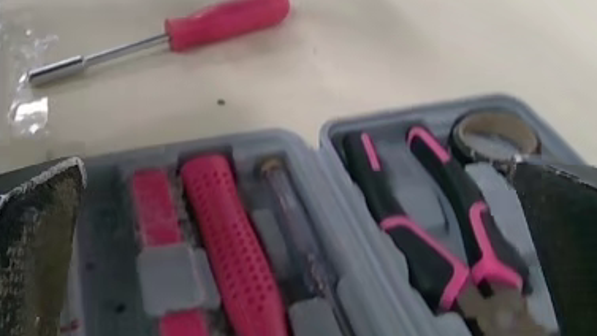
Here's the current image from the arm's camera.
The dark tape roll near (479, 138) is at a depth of 30.9cm.
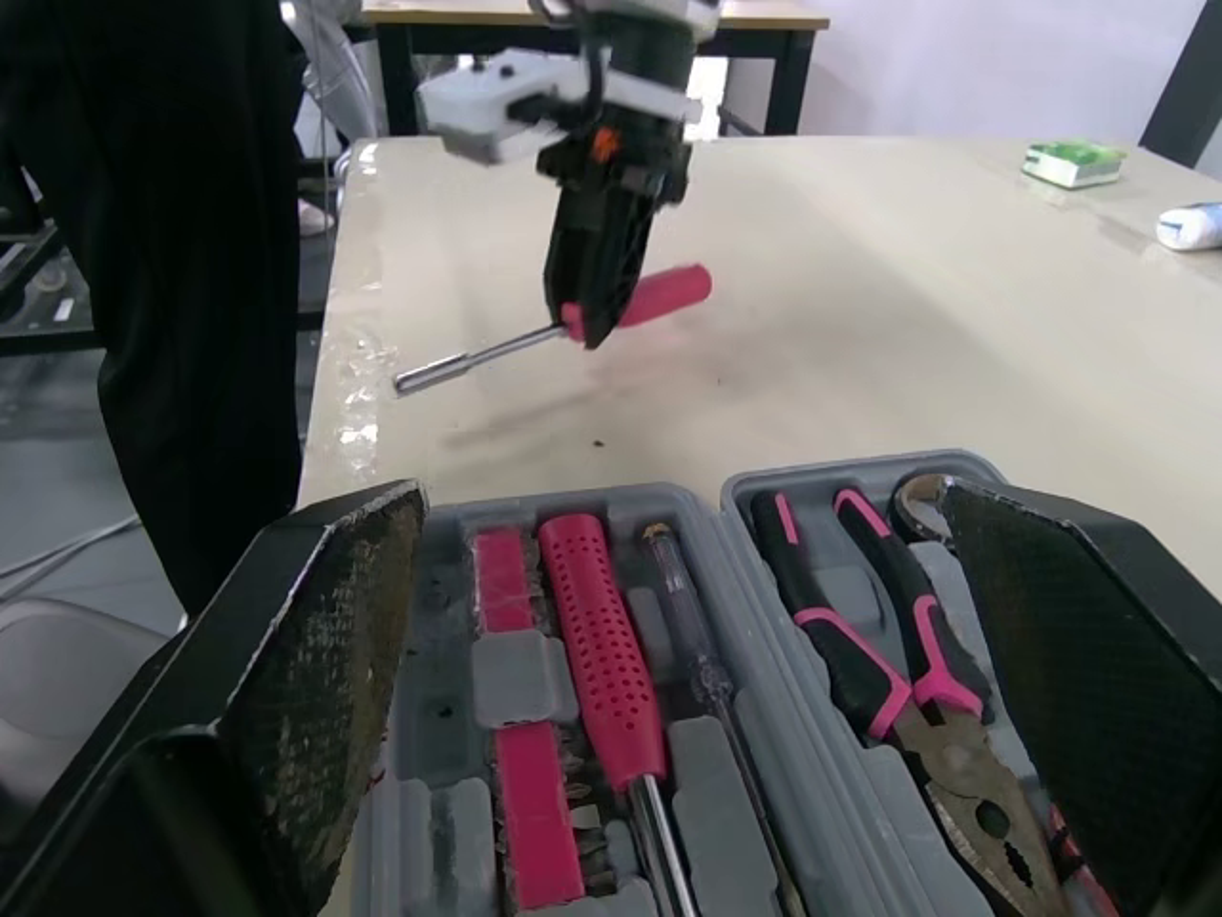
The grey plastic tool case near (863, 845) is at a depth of 18.4cm.
